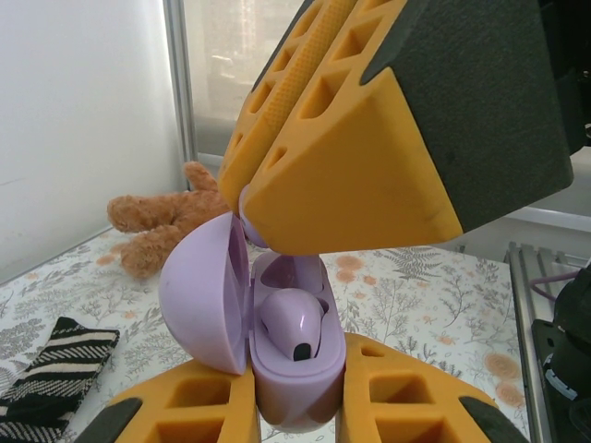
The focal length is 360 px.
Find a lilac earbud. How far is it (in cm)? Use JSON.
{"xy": [292, 314], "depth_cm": 7.4}
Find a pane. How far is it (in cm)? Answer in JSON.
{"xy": [233, 34], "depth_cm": 78.7}
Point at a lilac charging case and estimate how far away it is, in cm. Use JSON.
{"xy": [210, 295], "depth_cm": 6.8}
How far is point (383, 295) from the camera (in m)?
0.545
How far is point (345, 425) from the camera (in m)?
0.065
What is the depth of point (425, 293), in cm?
55.2
